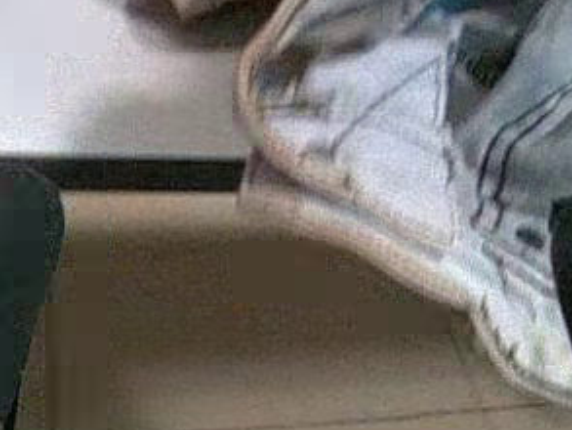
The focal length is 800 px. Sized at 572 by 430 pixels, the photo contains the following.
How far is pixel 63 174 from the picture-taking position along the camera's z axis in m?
0.230

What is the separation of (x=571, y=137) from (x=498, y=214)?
3.1 centimetres

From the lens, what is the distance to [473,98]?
229 mm

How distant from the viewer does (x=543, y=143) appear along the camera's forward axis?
0.222 metres

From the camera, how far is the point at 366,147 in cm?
18.6

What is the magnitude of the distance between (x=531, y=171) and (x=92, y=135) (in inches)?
4.96

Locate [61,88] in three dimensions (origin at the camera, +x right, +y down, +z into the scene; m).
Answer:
(-0.070, -0.039, 0.244)

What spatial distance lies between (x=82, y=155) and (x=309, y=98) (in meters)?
0.080

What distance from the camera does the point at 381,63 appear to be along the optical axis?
201 mm

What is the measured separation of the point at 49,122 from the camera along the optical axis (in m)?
0.235

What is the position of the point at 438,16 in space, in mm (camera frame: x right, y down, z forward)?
(43, -56, 224)

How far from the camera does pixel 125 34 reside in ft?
0.872

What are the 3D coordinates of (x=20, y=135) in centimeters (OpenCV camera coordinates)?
(-7.8, -2.3, 22.9)

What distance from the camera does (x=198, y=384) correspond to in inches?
37.85

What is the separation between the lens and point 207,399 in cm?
95.3

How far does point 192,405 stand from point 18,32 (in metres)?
0.747
